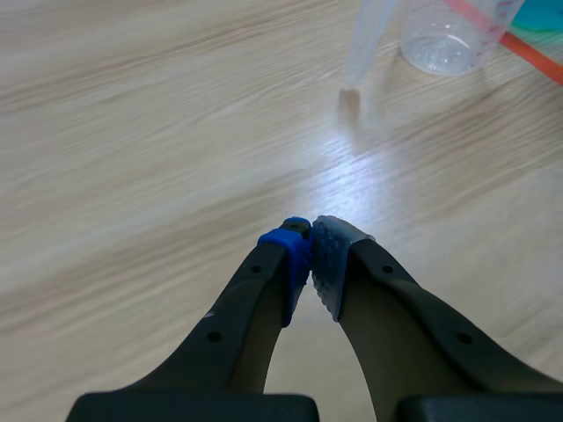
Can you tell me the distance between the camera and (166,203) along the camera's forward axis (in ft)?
0.765

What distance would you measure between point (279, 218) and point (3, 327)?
0.554 ft

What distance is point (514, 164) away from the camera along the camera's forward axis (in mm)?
246

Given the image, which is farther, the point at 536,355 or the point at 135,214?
the point at 135,214

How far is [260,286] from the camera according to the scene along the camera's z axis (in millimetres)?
85

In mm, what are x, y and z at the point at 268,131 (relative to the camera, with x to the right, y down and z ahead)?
(-12, -67, 266)

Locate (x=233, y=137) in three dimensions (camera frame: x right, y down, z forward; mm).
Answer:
(-39, -61, 263)

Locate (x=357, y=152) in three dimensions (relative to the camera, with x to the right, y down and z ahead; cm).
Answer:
(5.4, -4.8, 25.4)

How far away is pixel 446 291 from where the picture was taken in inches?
7.87

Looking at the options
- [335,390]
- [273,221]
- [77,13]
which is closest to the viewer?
[335,390]

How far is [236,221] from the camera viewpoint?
0.740 ft

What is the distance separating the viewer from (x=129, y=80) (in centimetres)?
30.0

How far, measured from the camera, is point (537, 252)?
0.211 meters

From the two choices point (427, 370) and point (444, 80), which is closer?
point (427, 370)

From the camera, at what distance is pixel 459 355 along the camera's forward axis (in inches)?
2.46

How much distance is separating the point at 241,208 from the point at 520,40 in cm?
30.8

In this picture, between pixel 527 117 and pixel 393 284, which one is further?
pixel 527 117

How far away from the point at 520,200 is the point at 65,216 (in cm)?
30.5

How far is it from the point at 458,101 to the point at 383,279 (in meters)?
0.252

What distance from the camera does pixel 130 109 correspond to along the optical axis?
0.281 meters

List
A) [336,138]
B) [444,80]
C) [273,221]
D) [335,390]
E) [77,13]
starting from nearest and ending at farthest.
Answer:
[335,390]
[273,221]
[336,138]
[444,80]
[77,13]

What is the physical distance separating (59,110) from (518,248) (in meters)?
0.354

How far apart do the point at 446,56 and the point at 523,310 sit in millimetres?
198
